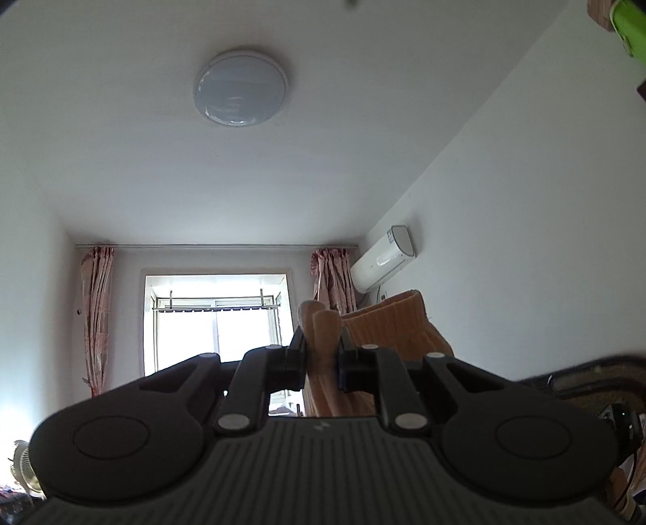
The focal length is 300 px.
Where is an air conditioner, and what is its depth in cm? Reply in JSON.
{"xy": [384, 259], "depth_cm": 244.9}
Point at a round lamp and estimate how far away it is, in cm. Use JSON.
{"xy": [241, 89], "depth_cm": 131.2}
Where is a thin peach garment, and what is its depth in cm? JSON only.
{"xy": [323, 329], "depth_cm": 11.7}
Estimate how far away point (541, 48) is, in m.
1.010
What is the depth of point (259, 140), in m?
1.711
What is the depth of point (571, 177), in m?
1.064
